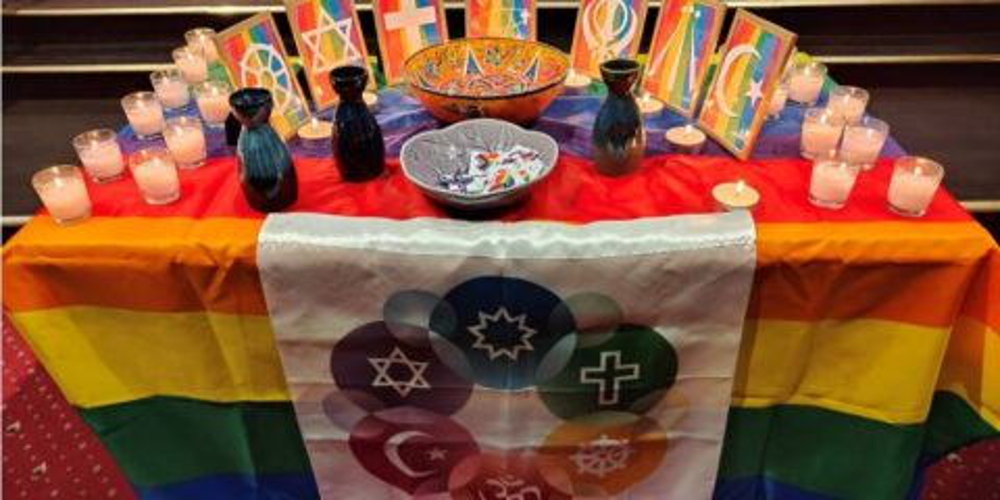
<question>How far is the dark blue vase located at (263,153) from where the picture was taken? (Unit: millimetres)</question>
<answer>1148</answer>
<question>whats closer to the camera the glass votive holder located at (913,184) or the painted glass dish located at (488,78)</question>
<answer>glass votive holder</answer>
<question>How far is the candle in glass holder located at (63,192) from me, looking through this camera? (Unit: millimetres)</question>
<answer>1146</answer>
